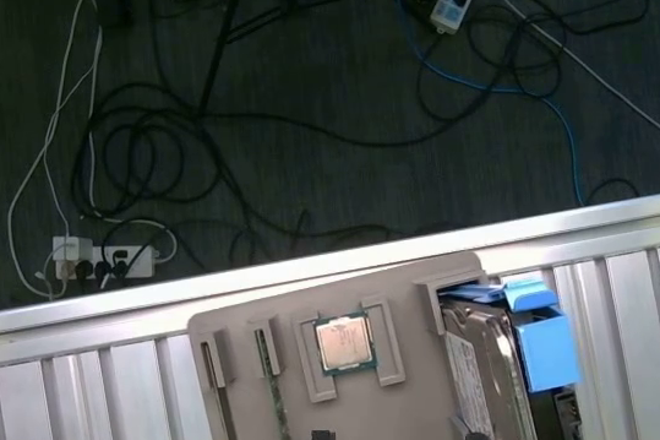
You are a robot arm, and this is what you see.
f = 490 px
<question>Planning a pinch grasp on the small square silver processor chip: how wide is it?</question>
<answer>Approximately 3.5 cm</answer>
